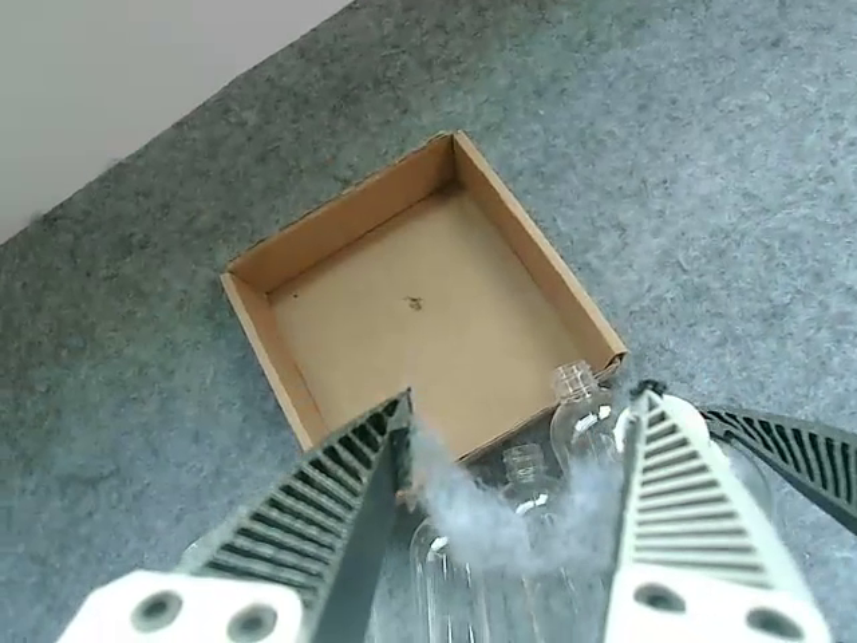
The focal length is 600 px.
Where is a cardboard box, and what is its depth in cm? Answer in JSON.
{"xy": [443, 335], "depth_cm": 33.5}
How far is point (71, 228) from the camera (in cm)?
40.8
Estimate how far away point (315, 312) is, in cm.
35.3
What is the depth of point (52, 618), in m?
0.33
